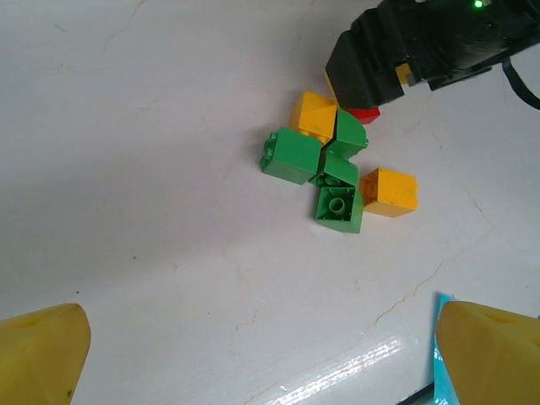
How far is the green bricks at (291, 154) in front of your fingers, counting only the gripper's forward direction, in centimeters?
Something like 20.0 centimeters.
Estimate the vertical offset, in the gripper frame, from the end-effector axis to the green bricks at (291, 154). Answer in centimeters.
It's 2.4 centimeters down.
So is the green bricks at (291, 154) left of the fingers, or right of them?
Right.
